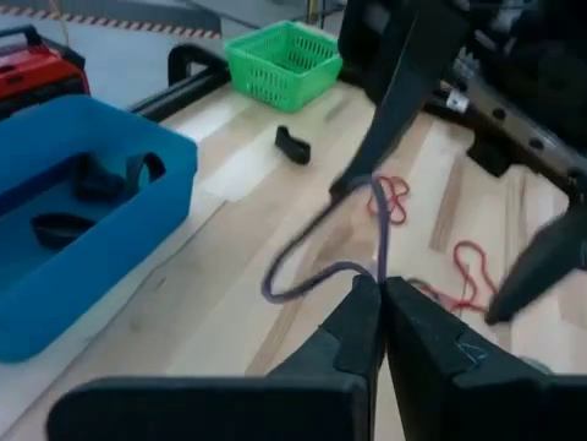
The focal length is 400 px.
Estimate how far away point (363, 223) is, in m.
0.383
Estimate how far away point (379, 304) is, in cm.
8.7
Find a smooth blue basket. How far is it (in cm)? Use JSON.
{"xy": [26, 287], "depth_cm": 20.2}
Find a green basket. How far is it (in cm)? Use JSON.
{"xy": [289, 49], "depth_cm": 59.4}
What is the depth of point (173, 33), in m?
2.628
